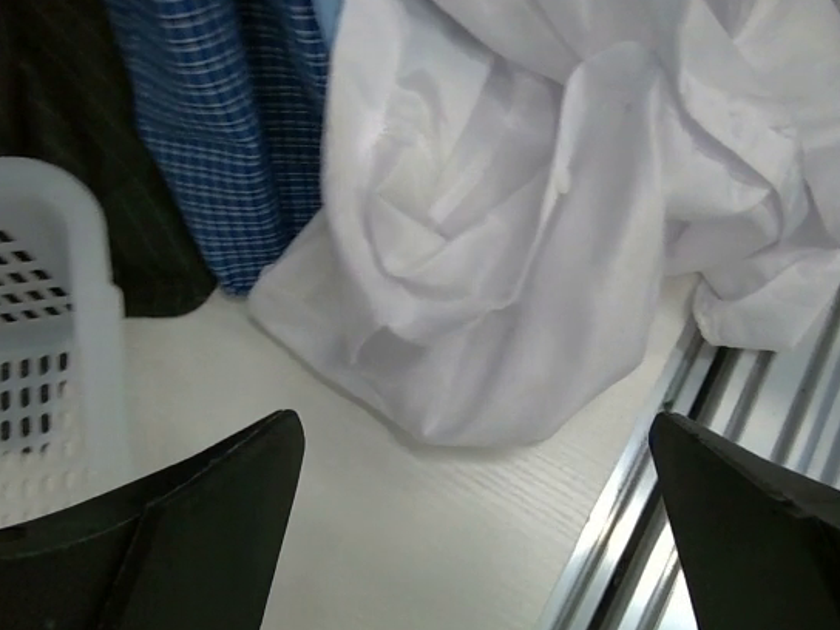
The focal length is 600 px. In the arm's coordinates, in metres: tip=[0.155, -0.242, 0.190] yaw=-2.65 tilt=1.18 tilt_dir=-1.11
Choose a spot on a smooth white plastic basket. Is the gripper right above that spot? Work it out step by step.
Smooth white plastic basket: pixel (59, 409)
Going straight down, the gripper lands at: (452, 492)
Offset right in the picture ≈ -0.206 m
Offset up in the picture ≈ 0.037 m
Picture right, in the arm's axes = (cos(yaw), sin(yaw)) = (cos(-2.65), sin(-2.65)) = (-0.882, -0.472)
Picture up, in the arm's axes = (-sin(yaw), cos(yaw)) = (0.472, -0.882)
Move = offset right × picture right + offset up × picture up = -0.206 × (-0.882, -0.472) + 0.037 × (0.472, -0.882) = (0.199, 0.065) m
Goal = tip + move = (0.155, -0.242) + (0.199, 0.065) = (0.354, -0.177) m
Length of the move = √(0.199² + 0.065²) = 0.209 m
Lined up (within 0.02 m)? 0.209 ≥ 0.02, so no
